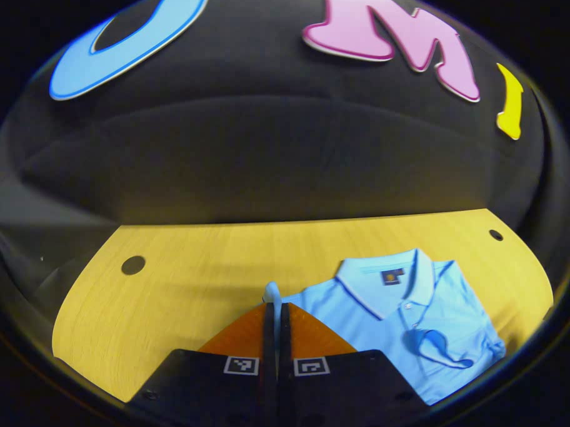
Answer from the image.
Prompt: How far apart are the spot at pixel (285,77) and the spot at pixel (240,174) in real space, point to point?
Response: 160 millimetres.

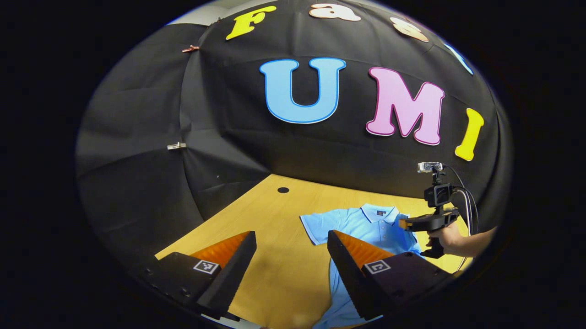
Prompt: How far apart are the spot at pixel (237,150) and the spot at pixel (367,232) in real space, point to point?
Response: 699 millimetres.

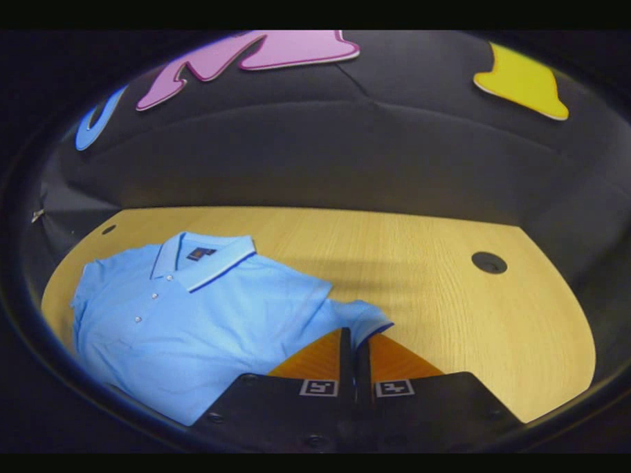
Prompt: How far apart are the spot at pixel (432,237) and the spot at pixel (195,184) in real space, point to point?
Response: 468 millimetres.

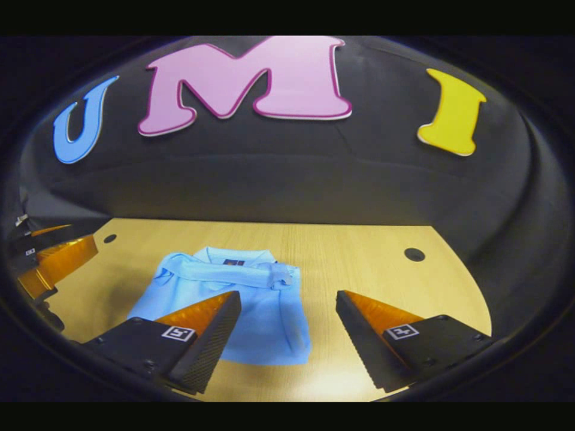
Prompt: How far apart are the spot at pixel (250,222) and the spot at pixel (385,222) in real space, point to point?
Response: 383 millimetres.

